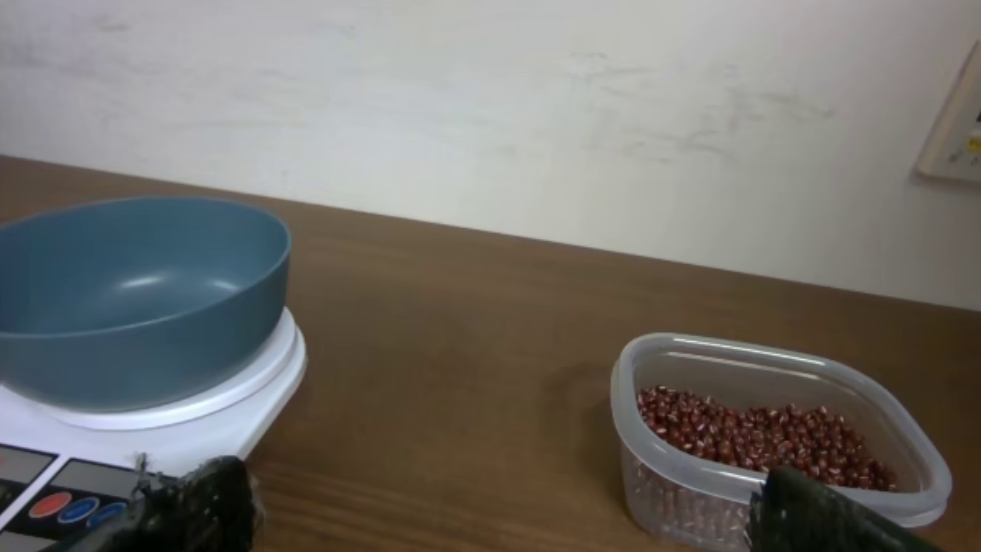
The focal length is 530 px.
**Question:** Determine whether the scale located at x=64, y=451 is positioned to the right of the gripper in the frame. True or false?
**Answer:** false

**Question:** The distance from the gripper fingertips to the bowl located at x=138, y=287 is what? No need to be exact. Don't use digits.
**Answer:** thirty-seven centimetres

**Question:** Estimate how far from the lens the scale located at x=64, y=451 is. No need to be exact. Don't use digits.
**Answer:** twenty-seven centimetres

